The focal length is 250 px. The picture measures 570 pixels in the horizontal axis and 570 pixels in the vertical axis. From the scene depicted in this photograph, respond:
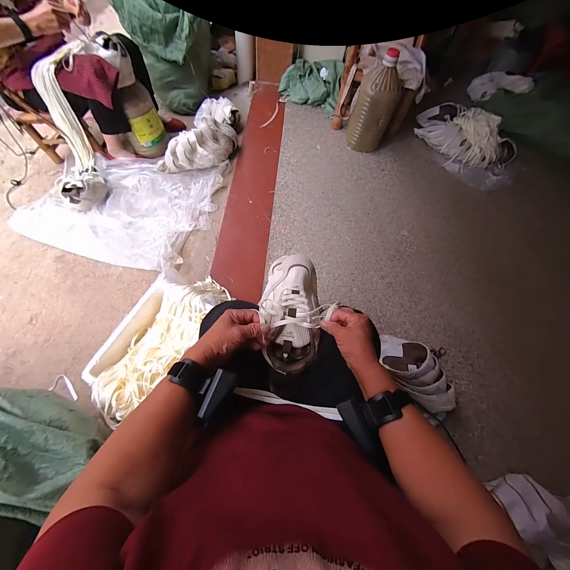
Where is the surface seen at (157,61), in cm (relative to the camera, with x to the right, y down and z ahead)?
(-65.8, -115.8, 129.4)

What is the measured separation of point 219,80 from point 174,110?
378 mm

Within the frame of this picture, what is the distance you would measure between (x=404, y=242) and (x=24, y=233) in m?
1.68

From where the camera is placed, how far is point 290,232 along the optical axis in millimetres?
1115

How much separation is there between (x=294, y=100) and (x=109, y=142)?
105.5cm

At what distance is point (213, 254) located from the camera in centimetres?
104.1

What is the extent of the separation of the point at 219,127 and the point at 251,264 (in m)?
0.69

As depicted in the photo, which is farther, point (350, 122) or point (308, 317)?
point (350, 122)

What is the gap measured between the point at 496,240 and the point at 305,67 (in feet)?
4.64

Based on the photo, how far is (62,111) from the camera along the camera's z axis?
3.469ft

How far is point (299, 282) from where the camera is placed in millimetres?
490

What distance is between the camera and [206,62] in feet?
4.98

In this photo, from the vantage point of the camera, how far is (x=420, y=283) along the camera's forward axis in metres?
1.05

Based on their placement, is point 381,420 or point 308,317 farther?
point 308,317

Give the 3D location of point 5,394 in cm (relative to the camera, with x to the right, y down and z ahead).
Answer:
(-59.4, 23.3, 53.2)

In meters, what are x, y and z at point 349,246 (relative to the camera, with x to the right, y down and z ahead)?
(0.286, -0.171, 1.107)

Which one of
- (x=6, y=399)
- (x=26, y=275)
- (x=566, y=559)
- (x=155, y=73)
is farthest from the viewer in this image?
(x=155, y=73)

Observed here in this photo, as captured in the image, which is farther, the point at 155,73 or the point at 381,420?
the point at 155,73

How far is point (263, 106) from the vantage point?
1492 millimetres

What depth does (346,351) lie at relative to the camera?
393mm

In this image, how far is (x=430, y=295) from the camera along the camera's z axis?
102.9cm

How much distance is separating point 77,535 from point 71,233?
48.04 inches

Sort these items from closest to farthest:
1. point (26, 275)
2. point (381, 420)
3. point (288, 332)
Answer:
point (381, 420) → point (288, 332) → point (26, 275)
